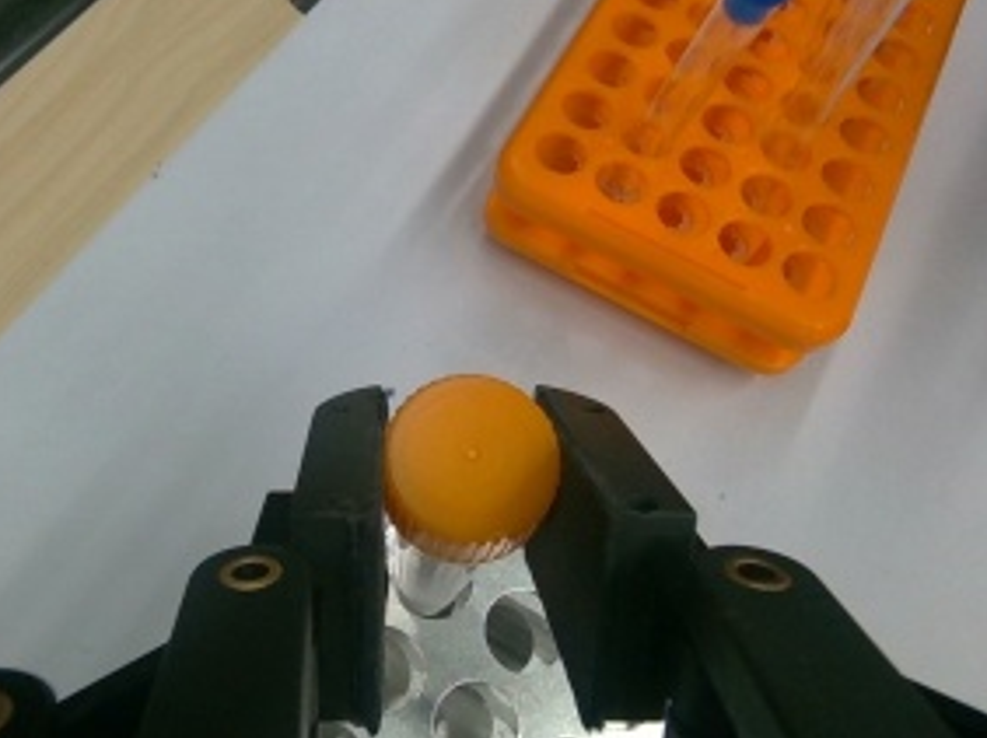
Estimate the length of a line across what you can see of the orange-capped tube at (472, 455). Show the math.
Actual size ≈ 2.2 cm
Edges: (472, 375), (472, 568)
Size in the image = 568 − 375 = 193 px
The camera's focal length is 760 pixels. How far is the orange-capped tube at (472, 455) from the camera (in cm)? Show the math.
Depth = focal length × actual size / size in the image = 760 × 2.2 / 193 = 8.7 cm
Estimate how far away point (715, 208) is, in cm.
25.0
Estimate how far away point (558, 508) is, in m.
0.088
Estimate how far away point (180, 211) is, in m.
0.292
